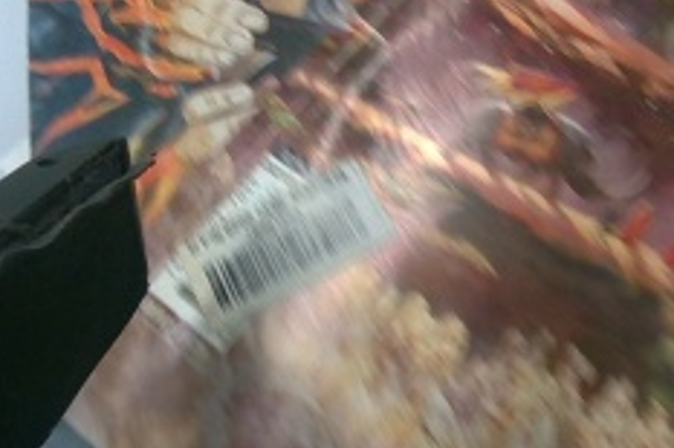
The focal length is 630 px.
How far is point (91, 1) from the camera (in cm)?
15.3
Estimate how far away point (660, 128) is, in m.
0.135
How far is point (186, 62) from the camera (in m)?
0.147
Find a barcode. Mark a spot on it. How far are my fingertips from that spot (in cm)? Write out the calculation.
Where the fingertips would meet: at (467, 203), depth ~ 11.2 cm
Barcode: at (276, 241), depth ~ 12.6 cm
Ahead = object depth - fingertip depth = 12.6 - 11.2 = 1.4 cm
Right of the fingertips ~ -3.7 cm
Down from the fingertips ~ 0.9 cm
Total distance = sqrt(ahead**2 + right**2 + down**2) = sqrt(1.4**2 + (-3.7)**2 + 0.9**2) = 4.1 cm
